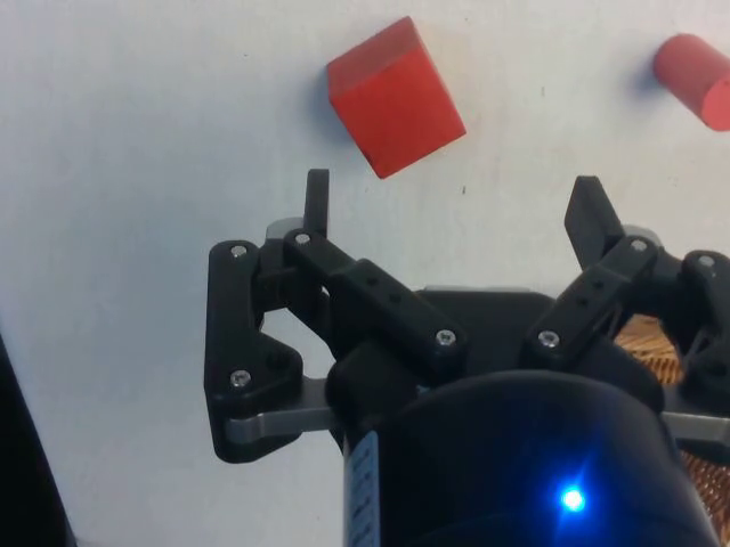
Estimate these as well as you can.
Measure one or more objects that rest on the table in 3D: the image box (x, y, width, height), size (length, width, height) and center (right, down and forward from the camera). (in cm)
red cube: [327, 17, 138, 161]; [5.0, 4.8, 5.5]; [1.4, -8.9, 34.4] cm

